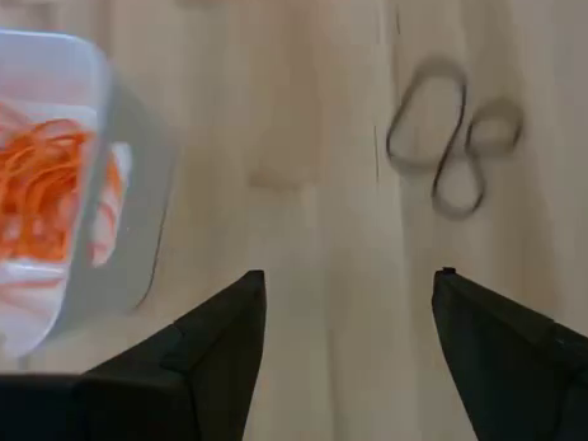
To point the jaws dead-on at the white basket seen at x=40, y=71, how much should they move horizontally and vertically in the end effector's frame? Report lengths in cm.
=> It's 15.5 centimeters left and 5.4 centimeters up in the gripper's frame.
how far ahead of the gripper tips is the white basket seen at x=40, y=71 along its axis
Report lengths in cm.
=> Looks like 13.1 centimeters.
